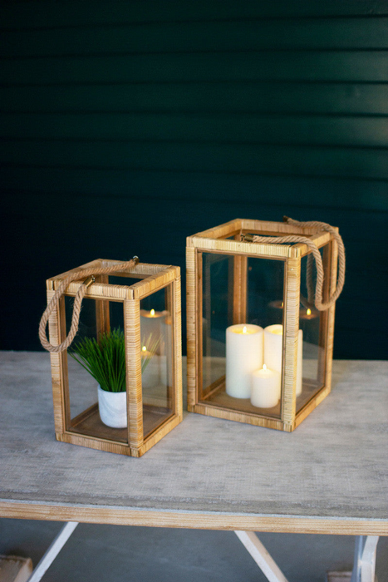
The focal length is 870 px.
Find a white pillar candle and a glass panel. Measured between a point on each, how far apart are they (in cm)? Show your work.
White pillar candle: pixel (243, 357), depth: about 172.8 cm
Glass panel: pixel (239, 332), depth: about 172.2 cm
Gap in the image plane: about 5.0 cm
Depth gap = 172.8 - 172.2 = 0.6 cm
Straight-line distance = sqrt(gap in the image plane^2 + depth gap^2) = sqrt(5.0^2 + 0.6^2) = 5.0 cm
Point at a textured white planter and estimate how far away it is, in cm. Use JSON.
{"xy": [112, 408], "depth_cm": 162.3}
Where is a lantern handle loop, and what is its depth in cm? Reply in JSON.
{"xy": [317, 260], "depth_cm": 163.9}
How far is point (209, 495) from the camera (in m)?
1.489
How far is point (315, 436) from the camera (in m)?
1.671
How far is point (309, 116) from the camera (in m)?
2.190
